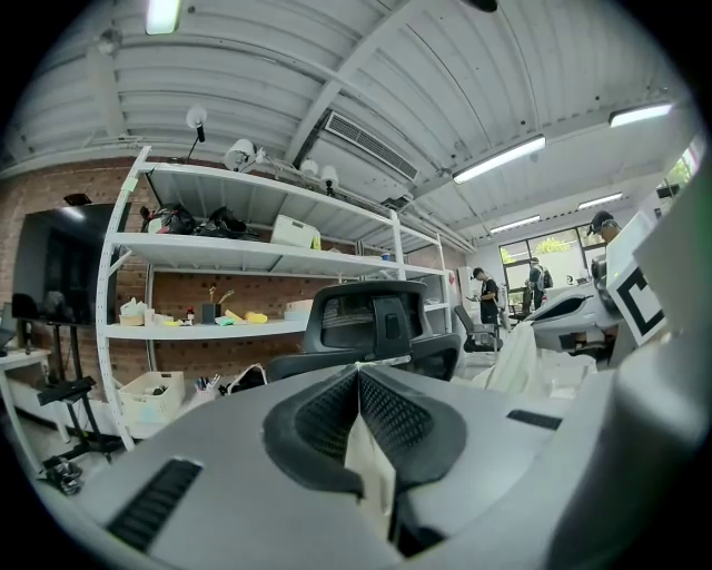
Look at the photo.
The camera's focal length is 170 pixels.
- distance from point (x=379, y=333) to point (x=470, y=172) (m): 2.22
- distance from point (x=495, y=169) to point (x=278, y=330) (m): 3.31
- distance from point (x=294, y=214) to point (x=444, y=239) (m): 3.73
- range to point (x=278, y=330) (m): 0.76
